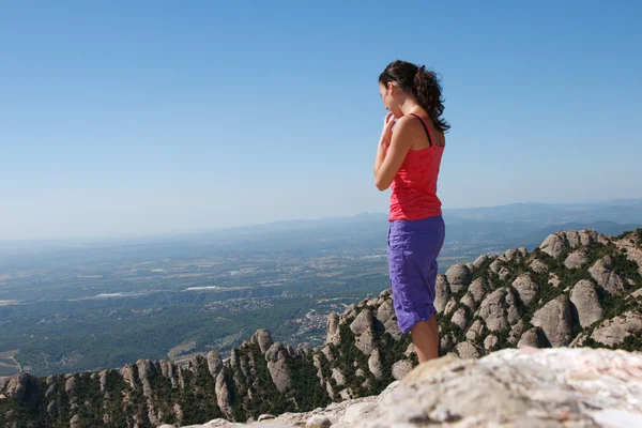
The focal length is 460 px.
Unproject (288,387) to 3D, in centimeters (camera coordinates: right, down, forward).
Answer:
(-373, 1990, 5272)

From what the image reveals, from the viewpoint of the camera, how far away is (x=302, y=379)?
53562 mm

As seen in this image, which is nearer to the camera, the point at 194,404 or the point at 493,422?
the point at 493,422

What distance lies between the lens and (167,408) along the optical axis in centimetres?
5319

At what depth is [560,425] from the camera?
2873 mm

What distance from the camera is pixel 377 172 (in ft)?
19.1

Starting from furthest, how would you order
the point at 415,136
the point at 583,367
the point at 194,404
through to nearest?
the point at 194,404 > the point at 415,136 > the point at 583,367

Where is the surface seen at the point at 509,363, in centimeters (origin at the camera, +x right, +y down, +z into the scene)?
(159, 125, 387)

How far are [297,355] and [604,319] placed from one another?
33.8 metres

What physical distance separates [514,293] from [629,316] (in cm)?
1398

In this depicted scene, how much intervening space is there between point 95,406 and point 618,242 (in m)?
63.4

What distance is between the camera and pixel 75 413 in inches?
2221

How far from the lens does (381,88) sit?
614 centimetres

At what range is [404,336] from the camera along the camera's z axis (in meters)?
53.1

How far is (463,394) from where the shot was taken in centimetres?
327

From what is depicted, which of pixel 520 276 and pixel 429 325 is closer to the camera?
pixel 429 325

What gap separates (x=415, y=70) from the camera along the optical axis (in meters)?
5.93

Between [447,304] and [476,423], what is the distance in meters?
54.9

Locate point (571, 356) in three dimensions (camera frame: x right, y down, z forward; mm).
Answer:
(2187, 1245, 4016)

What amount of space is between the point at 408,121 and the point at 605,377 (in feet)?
10.6

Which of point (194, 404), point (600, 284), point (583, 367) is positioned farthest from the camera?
point (194, 404)

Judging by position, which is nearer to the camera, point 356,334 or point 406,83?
point 406,83

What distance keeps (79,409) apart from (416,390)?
65344mm
